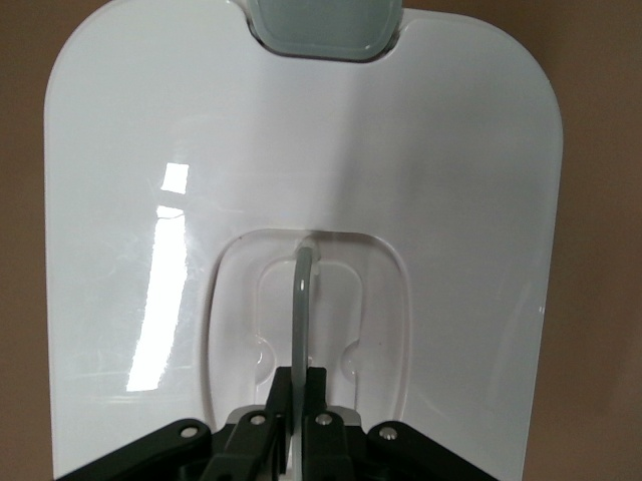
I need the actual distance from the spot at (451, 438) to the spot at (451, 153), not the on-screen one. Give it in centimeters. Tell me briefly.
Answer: Roughly 14.9 centimetres in a straight line.
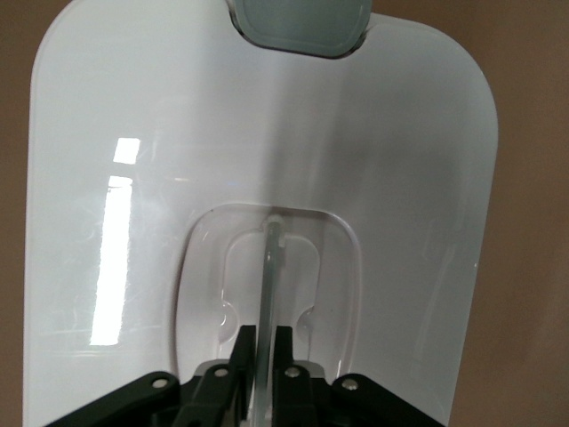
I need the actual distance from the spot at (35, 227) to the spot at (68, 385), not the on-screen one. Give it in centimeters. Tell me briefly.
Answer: Roughly 8.4 centimetres in a straight line.
